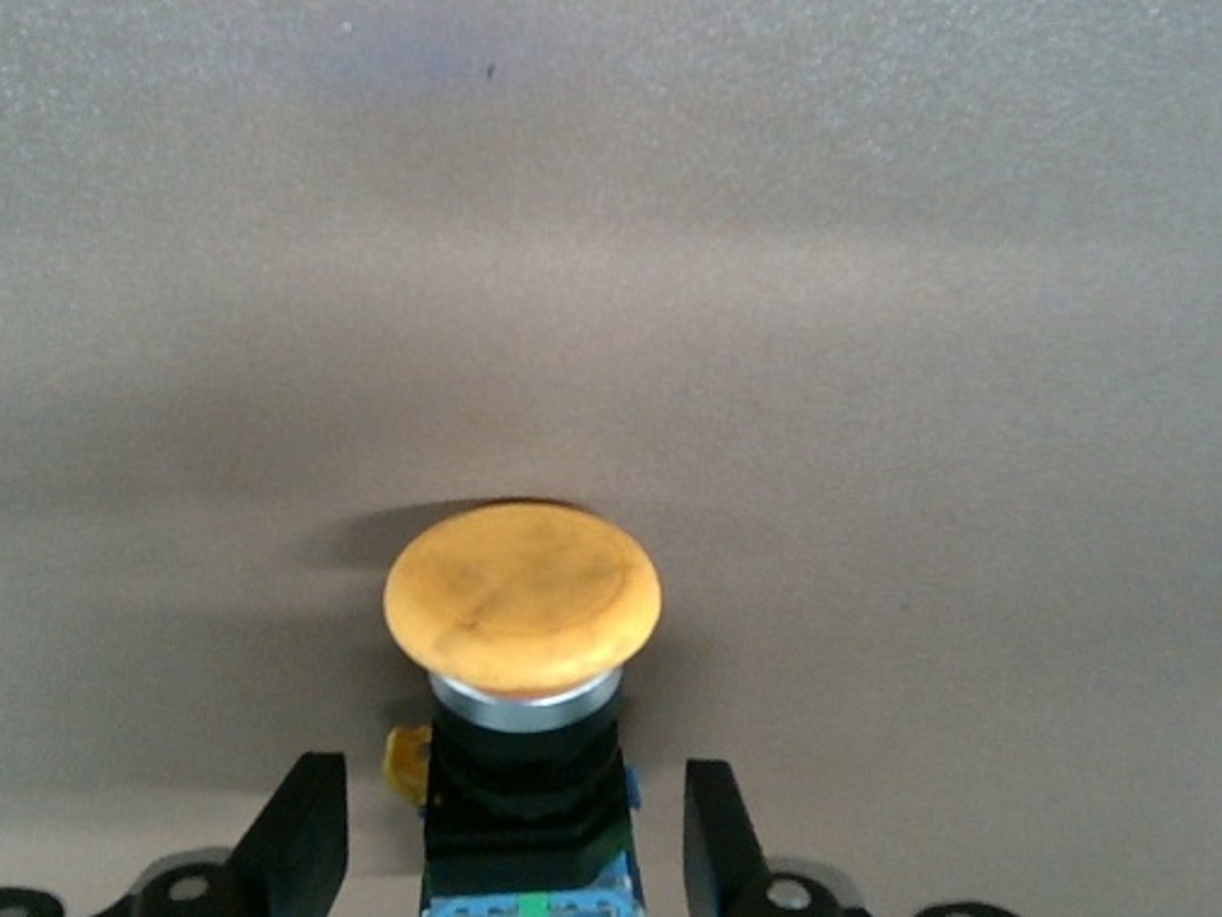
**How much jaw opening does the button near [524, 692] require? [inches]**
1.5

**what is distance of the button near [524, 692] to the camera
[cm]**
13.0

